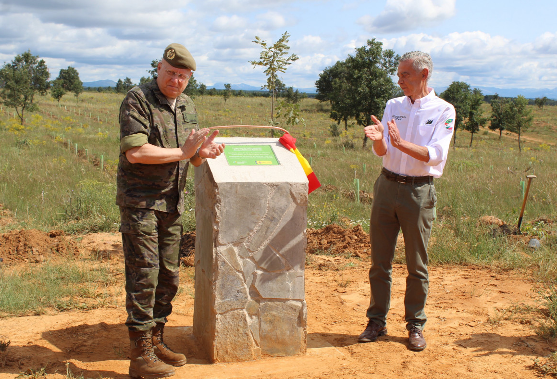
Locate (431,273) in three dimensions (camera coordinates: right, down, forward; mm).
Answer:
(1845, 1015, 5173)

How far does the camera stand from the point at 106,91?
7774 cm

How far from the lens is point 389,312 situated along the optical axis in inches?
161

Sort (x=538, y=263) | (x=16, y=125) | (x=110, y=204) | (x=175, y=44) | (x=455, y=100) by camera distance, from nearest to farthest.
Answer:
(x=175, y=44)
(x=538, y=263)
(x=110, y=204)
(x=16, y=125)
(x=455, y=100)

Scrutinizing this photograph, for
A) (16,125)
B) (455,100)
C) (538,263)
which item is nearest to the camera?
(538,263)

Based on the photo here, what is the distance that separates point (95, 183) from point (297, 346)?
6194mm

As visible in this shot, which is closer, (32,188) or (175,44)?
(175,44)

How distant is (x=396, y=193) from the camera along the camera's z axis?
3.26m

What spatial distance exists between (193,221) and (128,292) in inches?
151

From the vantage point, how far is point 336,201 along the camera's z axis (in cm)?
845

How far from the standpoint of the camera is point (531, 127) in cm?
4489

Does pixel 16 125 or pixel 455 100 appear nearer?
pixel 16 125

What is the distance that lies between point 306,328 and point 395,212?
3.64ft

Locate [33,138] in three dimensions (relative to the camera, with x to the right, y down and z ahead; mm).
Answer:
(-8532, -1768, 14910)

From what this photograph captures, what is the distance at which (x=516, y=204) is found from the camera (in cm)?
794

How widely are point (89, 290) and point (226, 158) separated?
2.41m

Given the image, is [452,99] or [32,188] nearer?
[32,188]

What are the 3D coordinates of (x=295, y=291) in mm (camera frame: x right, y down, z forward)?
(125, 733, 3092)

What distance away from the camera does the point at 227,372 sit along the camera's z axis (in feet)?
9.51

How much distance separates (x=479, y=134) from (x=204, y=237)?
138 feet

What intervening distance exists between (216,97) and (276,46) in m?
52.2

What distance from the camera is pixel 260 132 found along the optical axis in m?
25.7

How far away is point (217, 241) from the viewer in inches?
114
